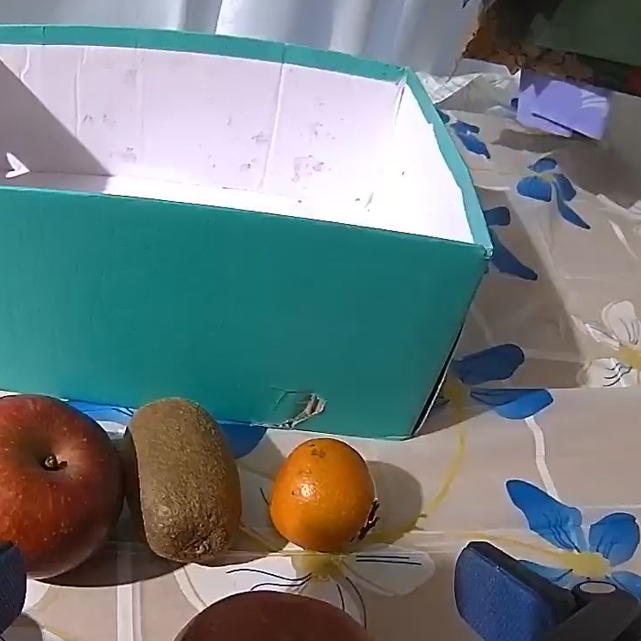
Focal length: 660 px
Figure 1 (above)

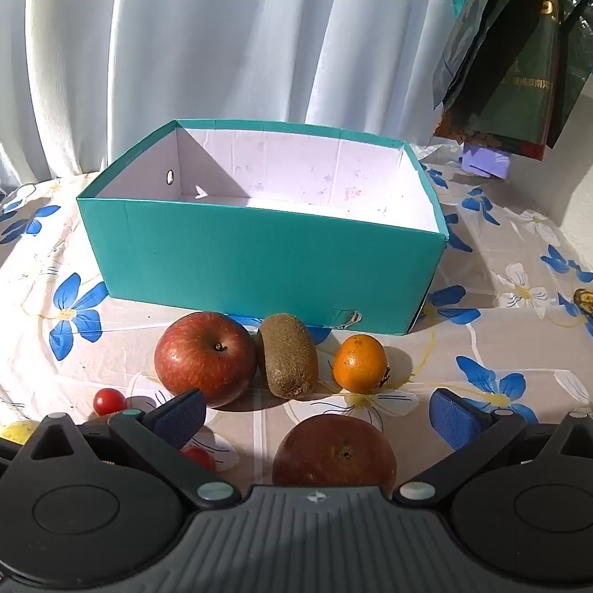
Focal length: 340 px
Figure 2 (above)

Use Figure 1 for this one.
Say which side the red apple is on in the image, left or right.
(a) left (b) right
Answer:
(a)
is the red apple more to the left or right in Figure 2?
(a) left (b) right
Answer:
(a)
